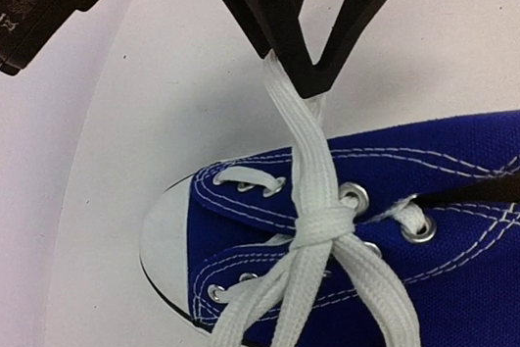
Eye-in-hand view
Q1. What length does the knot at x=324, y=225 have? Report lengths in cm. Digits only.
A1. 1.5

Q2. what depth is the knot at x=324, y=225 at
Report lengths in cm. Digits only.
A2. 8.0

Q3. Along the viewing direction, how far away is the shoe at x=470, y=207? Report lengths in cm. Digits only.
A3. 7.8

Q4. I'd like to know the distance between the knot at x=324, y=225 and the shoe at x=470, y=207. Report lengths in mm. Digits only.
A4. 40

